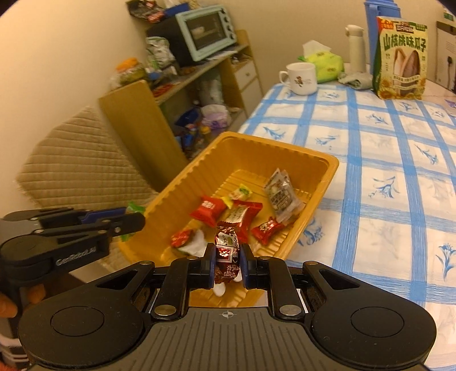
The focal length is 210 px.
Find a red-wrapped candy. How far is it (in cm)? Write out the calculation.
Pixel: (263, 232)
Edge pixels: (257, 239), (276, 220)
Apparent size = sqrt((276 - 257)^2 + (239 - 220)^2) = 27 px
Real size ≈ 3.7 cm
Distance from the camera = focal length * real size / apparent size = 210 * 3.7 / 27 = 28.8 cm
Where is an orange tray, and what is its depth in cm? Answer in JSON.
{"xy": [236, 159], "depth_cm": 39.1}
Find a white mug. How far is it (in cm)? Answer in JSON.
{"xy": [301, 74], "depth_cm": 48.5}
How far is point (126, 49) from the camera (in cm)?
84.5
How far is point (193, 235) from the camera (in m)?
0.321
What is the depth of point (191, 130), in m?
1.045
